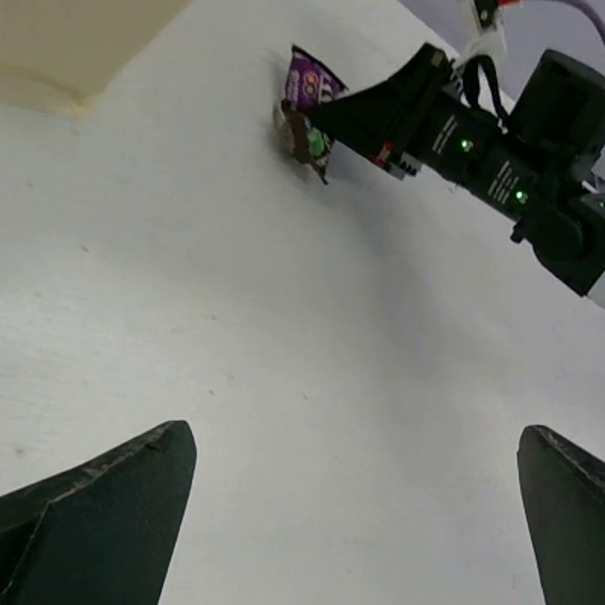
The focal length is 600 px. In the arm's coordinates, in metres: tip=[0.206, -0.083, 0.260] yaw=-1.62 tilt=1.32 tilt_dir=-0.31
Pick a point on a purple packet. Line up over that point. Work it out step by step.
Purple packet: pixel (313, 83)
Spot straight below the gripper: (24, 502)
Error right in the picture ≈ 0.149 m
Error up in the picture ≈ 0.362 m
Picture right, in the arm's axes = (cos(yaw), sin(yaw)) = (cos(-1.62), sin(-1.62)) = (-0.049, -0.999)
Picture up, in the arm's axes = (-sin(yaw), cos(yaw)) = (0.999, -0.049)
Move = error right × picture right + error up × picture up = 0.149 × (-0.049, -0.999) + 0.362 × (0.999, -0.049) = (0.354, -0.167) m
New position = tip + move = (0.206, -0.083) + (0.354, -0.167) = (0.560, -0.250) m
Length of the move = √(0.354² + (-0.167)²) = 0.391 m
Lined up before moving (within 0.02 m)? 0.391 ≥ 0.02, so no
